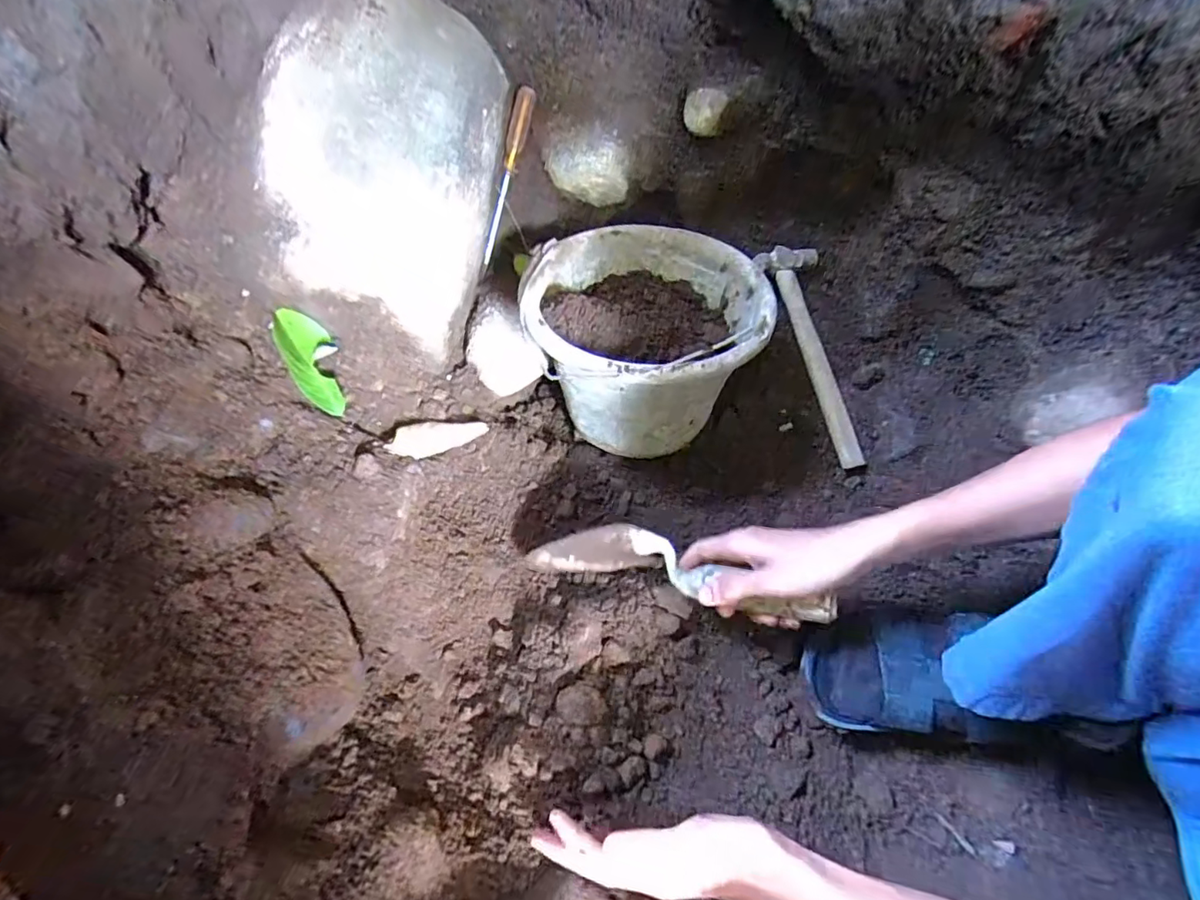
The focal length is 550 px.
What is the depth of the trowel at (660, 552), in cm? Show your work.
Edges: (532, 550), (837, 615)
Real span across the view ≈ 28.5 cm
Apparent span = √((837 - 532)² + (615 - 550)²) = 312 px
Distance from the camera = focal length · real span / apparent span = 550 · 28.5 / 312 = 50.2 cm
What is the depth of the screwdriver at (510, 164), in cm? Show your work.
Edges: (528, 85), (487, 267)
Real span across the view ≈ 21.5 cm
Apparent span = √((528 - 487)² + (267 - 85)²) = 187 px
Distance from the camera = focal length · real span / apparent span = 550 · 21.5 / 187 = 63.2 cm
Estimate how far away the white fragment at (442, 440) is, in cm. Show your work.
Edges: (384, 446), (489, 430)
Real span across the view ≈ 11.0 cm
Apparent span = √((489 - 384)² + (446 - 430)²) = 106 px
Distance from the camera = focal length · real span / apparent span = 550 · 11.0 / 106 = 57.1 cm
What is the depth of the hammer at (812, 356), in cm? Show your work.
Edges: (773, 247), (865, 465)
Real span across the view ≈ 26.0 cm
Apparent span = √((865 - 773)² + (465 - 247)²) = 237 px
Distance from the camera = focal length · real span / apparent span = 550 · 26.0 / 237 = 60.3 cm
